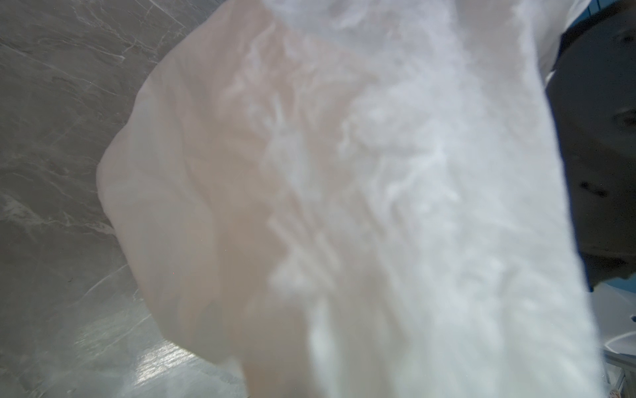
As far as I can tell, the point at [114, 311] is twenty centimetres from the camera.
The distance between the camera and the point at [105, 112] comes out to twenty-one centimetres.
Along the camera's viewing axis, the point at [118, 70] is twenty-one centimetres out.
